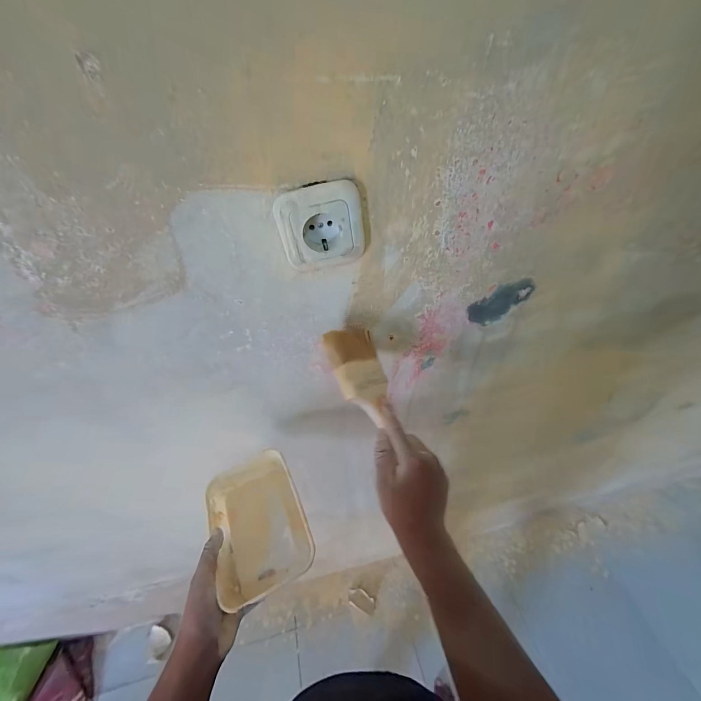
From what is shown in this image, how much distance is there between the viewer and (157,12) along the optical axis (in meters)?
0.21

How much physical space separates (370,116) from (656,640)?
1703 mm

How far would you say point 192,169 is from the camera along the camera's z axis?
0.863ft

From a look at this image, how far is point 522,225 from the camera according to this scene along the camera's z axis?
36.4 centimetres

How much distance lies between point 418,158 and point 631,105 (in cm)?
20.5

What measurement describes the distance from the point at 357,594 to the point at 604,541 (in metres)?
0.96

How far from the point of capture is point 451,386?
0.56 meters

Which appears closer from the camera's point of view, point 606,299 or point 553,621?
point 606,299

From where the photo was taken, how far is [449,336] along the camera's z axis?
46.5cm

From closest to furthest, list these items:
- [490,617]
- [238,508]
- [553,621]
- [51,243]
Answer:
[51,243]
[490,617]
[238,508]
[553,621]

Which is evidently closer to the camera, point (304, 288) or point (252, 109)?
point (252, 109)

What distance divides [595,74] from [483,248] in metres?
0.16

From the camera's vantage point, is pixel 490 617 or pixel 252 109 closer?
pixel 252 109

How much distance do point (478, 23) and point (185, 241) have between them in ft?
0.96

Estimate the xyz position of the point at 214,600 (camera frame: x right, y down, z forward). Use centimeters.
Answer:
(-15.1, 27.7, 35.2)

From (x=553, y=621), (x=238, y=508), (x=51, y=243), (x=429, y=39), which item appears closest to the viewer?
(x=429, y=39)

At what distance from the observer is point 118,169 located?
0.828ft

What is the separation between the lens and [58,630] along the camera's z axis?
3.452 ft

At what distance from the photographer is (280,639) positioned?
1125mm

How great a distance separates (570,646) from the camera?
3.716 feet

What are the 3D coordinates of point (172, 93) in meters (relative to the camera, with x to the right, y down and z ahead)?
(-0.128, -0.186, 0.230)

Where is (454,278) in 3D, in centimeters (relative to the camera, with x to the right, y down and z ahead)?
(12.9, -9.0, 39.6)

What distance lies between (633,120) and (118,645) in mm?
1906
